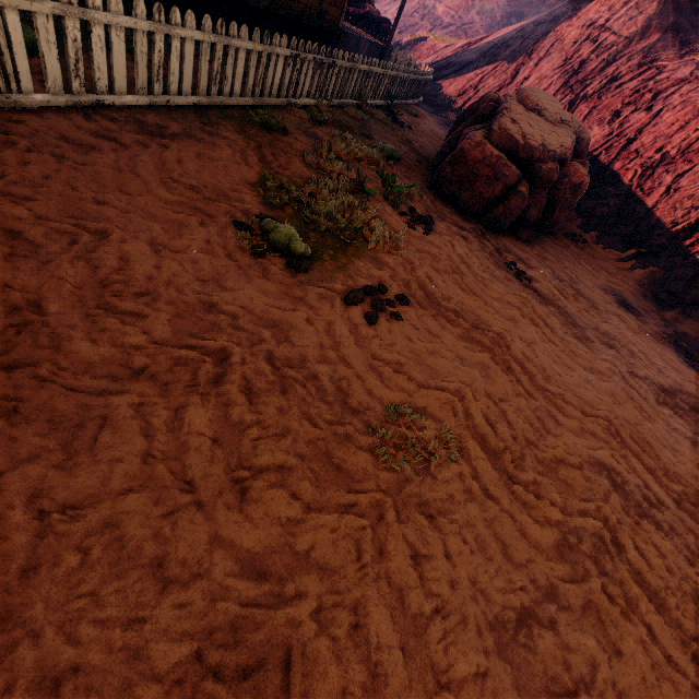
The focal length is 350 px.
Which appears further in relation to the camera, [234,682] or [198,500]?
[198,500]

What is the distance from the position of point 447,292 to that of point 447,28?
45032 millimetres

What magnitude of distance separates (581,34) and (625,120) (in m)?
5.05

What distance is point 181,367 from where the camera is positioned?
2.17 meters

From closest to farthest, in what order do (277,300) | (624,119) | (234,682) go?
(234,682)
(277,300)
(624,119)

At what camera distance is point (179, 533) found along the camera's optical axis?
5.30 ft

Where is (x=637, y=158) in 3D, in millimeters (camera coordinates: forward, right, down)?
(9359, 7707, -5104)

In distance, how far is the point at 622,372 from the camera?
467cm

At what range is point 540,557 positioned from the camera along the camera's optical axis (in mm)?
2260

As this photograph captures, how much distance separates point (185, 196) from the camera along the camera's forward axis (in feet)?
11.2

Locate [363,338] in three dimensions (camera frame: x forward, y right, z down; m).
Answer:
(3.06, 0.12, -0.10)

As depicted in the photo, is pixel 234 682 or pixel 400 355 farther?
pixel 400 355

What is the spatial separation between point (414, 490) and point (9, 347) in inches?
96.3

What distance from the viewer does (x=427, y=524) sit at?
211 centimetres

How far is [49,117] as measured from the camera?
3492 millimetres

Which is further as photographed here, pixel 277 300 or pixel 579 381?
pixel 579 381

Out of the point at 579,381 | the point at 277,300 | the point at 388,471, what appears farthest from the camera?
the point at 579,381

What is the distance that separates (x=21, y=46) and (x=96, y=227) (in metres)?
2.07

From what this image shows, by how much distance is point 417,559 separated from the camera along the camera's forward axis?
6.46 feet

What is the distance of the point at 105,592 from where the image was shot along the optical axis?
139 cm

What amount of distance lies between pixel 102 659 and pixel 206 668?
1.24 feet

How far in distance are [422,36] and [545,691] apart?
3089 centimetres

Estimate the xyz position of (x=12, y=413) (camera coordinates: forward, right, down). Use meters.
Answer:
(1.67, -1.61, 0.31)
